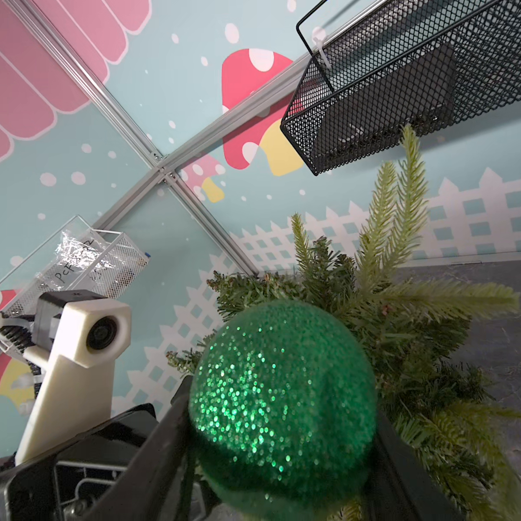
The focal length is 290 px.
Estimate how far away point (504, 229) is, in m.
0.519
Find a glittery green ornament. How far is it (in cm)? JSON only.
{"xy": [283, 398], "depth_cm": 7.1}
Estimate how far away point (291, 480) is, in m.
0.068
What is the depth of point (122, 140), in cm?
76.2
